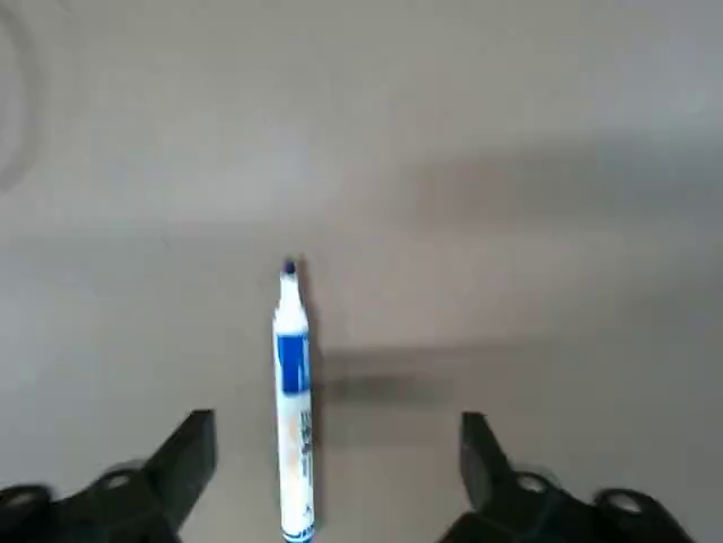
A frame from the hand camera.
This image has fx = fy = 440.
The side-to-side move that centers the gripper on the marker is 2.3 centimetres left.
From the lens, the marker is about 18.6 centimetres away.
